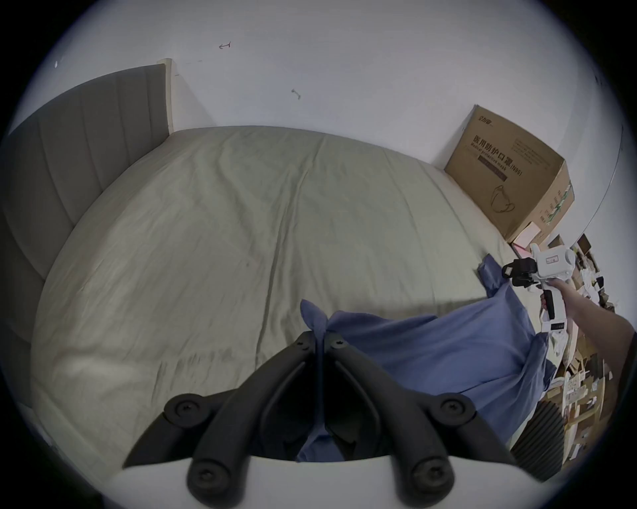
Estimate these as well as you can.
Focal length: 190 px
How much distance separates the camera from pixel (x=300, y=148) (millimetres)? Roughly is fine. Return JSON.
Answer: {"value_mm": 547}
Please identify which of pixel (x=318, y=128) and pixel (x=430, y=249) is nearest the camera. Return JSON.
Answer: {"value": "pixel (x=430, y=249)"}
Tell me which of pixel (x=395, y=298) and pixel (x=350, y=251) is more distant from the lens. Return JSON.
Answer: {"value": "pixel (x=350, y=251)"}
Is the gap between the camera and pixel (x=246, y=242) smaller than 200 millimetres? Return JSON.
Answer: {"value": false}
